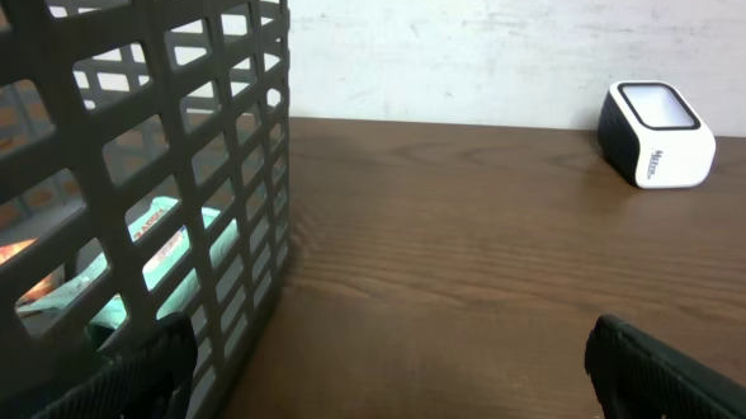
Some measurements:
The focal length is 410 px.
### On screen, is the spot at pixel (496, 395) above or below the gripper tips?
In the photo, the spot at pixel (496, 395) is below the gripper tips.

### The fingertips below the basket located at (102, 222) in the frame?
Yes.

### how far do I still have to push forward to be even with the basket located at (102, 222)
It's 2.3 cm.

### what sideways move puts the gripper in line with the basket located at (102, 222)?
It comes to 7.6 cm to the left.

